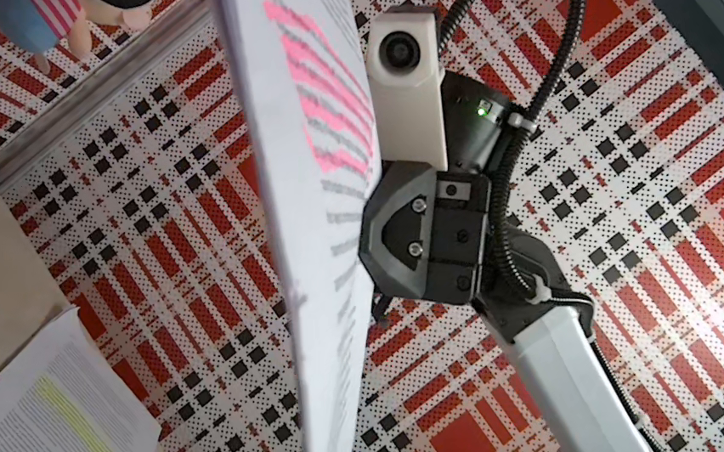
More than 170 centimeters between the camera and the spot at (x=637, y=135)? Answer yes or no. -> no
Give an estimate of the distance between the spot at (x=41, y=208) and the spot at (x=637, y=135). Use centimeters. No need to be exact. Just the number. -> 91
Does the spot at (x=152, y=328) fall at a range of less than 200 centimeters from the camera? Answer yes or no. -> yes
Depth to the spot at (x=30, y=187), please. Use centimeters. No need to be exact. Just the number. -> 87
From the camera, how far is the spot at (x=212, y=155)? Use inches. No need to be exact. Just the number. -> 35
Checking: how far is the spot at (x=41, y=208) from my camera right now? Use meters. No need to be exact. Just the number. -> 0.87
